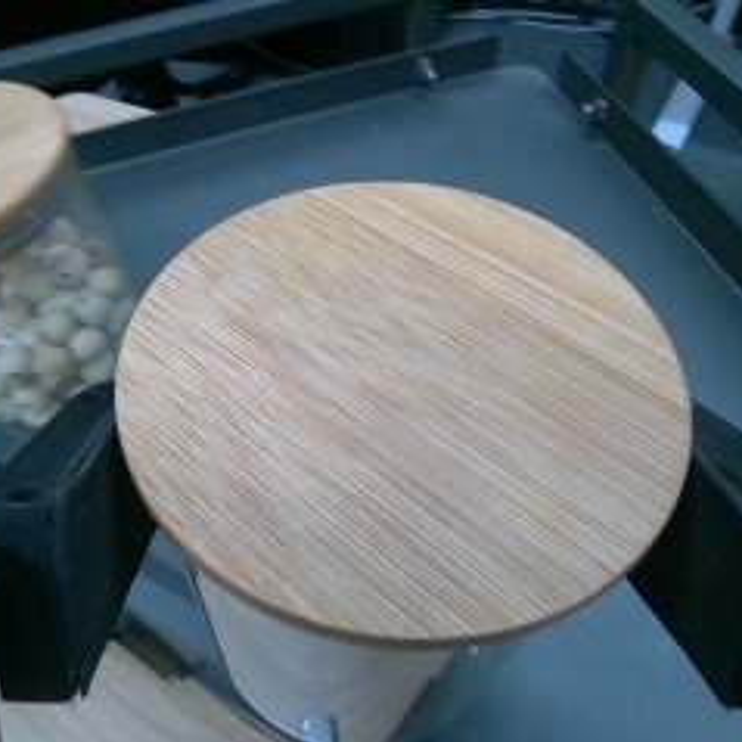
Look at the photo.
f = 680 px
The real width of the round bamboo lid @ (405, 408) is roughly 0.063 m.
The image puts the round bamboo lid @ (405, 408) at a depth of 0.074 m.
